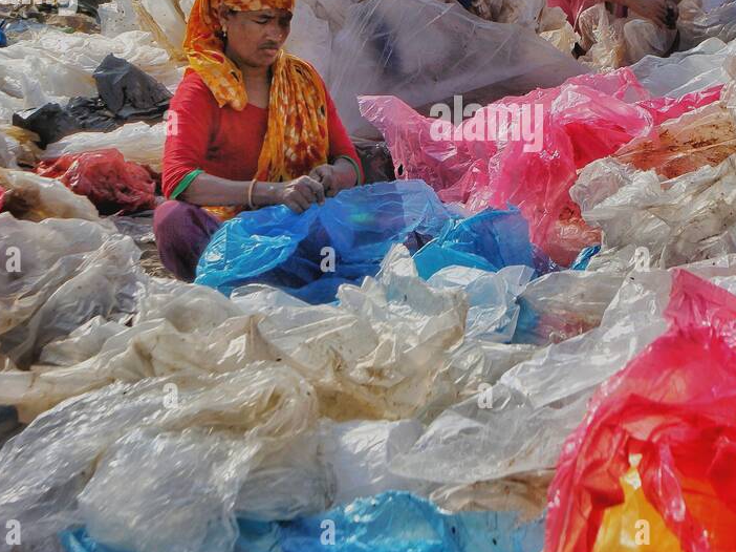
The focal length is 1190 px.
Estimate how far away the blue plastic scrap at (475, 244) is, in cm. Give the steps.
Edges: (413, 257), (534, 246)
True span: about 30.4 cm
Span in pixels = sqrt((534 - 413)^2 + (257 - 246)^2) = 121 px
Distance from the camera = focal length * true span / span in pixels = 1190 * 30.4 / 121 = 299.0 cm
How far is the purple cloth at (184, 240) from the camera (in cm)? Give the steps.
Edges: (197, 205), (165, 269)
True span: about 18.8 cm
Span in pixels = sqrt((197 - 165)^2 + (269 - 205)^2) = 72 px
Distance from the camera = focal length * true span / span in pixels = 1190 * 18.8 / 72 = 310.7 cm
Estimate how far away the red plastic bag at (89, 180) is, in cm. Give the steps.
Edges: (53, 158), (149, 211)
True span: about 34.9 cm
Span in pixels = sqrt((149 - 53)^2 + (211 - 158)^2) = 110 px
Distance from the camera = focal length * true span / span in pixels = 1190 * 34.9 / 110 = 377.6 cm
